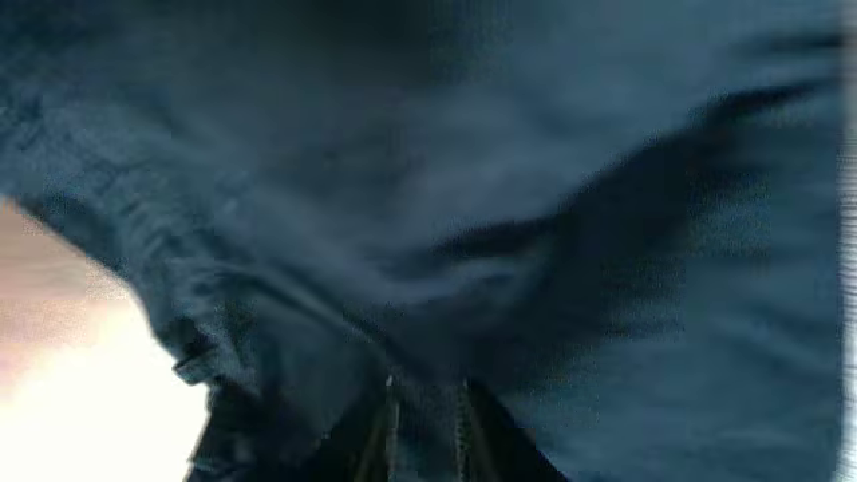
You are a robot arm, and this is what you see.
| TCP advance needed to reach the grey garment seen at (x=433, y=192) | 8.3 cm |
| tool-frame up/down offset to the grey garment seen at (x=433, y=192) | 2.0 cm up |
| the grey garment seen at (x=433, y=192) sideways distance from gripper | 0.3 cm right |
